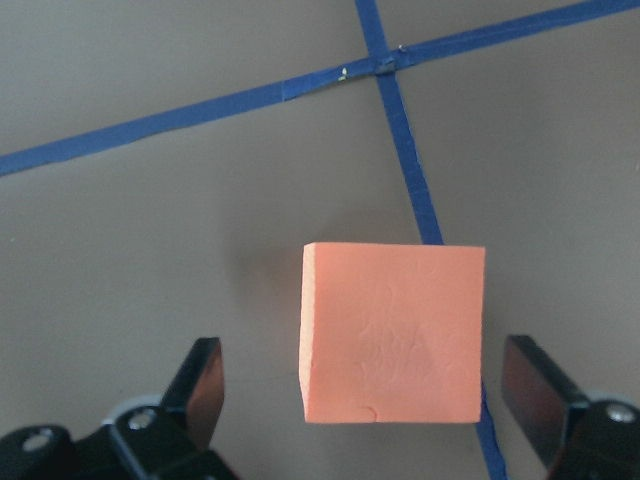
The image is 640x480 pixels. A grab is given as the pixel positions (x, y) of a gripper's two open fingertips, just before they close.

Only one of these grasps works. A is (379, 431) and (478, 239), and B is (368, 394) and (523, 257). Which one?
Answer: A

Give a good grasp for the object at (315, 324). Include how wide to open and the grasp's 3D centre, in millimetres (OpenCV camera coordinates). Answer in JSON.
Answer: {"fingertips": [[272, 308], [485, 284]], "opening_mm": 88, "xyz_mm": [22, 24, 191]}

